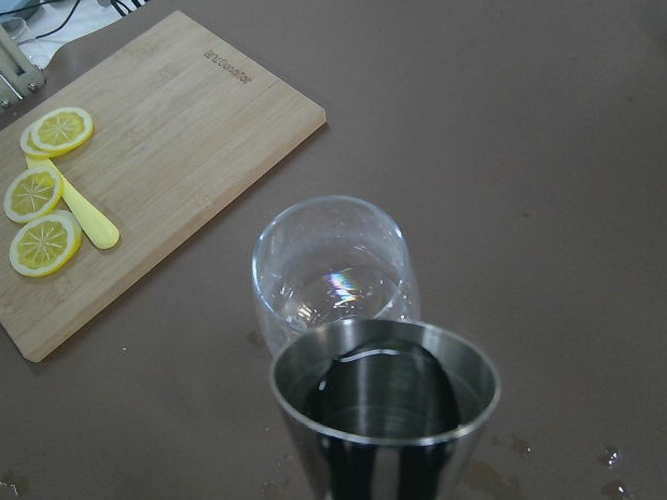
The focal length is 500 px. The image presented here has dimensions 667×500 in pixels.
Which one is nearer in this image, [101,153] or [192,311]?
[192,311]

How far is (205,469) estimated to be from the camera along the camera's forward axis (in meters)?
0.350

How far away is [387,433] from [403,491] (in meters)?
0.032

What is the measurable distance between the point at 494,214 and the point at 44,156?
41.3cm

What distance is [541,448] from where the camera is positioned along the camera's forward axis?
333 millimetres

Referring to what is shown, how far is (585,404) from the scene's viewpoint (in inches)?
13.51

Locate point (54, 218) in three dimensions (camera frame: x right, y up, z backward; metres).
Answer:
(-0.243, 0.028, -0.436)

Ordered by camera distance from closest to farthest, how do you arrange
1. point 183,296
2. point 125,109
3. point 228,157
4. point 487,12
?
point 183,296
point 228,157
point 125,109
point 487,12

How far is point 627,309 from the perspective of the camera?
371 mm

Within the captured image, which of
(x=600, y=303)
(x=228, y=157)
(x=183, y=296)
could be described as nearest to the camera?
(x=600, y=303)

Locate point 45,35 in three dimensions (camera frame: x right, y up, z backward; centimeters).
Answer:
(-42.8, 32.0, -74.5)

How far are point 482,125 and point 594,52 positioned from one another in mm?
146

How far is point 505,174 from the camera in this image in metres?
0.438

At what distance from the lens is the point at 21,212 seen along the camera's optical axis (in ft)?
1.458

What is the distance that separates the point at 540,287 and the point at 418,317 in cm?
9.8

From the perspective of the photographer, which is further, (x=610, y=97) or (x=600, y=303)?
(x=610, y=97)

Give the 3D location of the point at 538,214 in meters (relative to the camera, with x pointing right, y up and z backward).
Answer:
(0.170, 0.029, -0.416)

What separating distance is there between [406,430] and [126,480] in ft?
0.807

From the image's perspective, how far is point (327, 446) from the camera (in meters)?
0.172

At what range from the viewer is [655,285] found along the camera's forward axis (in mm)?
378

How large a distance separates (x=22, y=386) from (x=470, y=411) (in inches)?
14.15

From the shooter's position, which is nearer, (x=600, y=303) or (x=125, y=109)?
(x=600, y=303)

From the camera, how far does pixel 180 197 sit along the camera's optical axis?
0.444 meters
